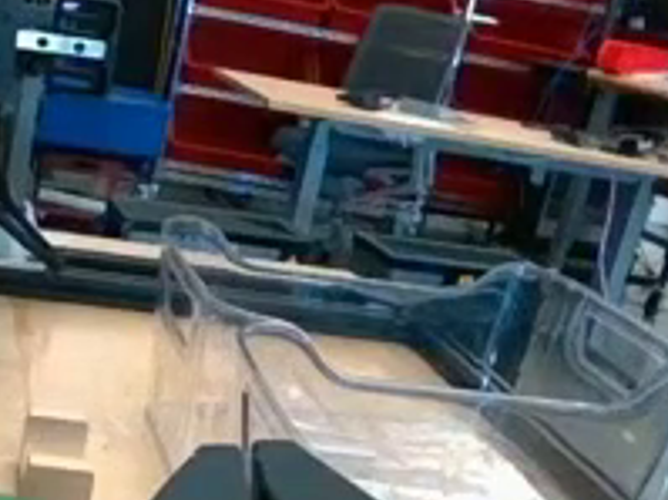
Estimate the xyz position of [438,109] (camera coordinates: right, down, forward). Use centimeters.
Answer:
(31.2, -45.0, 366.5)

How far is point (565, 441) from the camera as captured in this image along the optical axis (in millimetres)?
651

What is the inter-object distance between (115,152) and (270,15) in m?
0.805

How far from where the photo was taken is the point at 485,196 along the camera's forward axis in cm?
387.5

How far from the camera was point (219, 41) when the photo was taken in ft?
12.707

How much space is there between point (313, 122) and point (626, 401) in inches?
114.51

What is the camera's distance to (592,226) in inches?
154.33

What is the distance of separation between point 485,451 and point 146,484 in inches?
9.20

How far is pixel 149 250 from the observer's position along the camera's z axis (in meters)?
0.902

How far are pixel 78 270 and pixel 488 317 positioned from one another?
0.935 feet

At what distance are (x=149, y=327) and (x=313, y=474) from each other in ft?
2.146

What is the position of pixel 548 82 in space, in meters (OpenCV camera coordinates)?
(0.723, -0.583, 4.066)

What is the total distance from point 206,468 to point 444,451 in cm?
57.6

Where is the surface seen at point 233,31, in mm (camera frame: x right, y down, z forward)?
(-369, -764, 3881)

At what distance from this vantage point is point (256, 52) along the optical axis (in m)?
3.917

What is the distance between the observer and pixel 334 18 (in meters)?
3.952

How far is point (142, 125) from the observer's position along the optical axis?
345.9 cm

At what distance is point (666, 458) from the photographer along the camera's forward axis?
0.562m
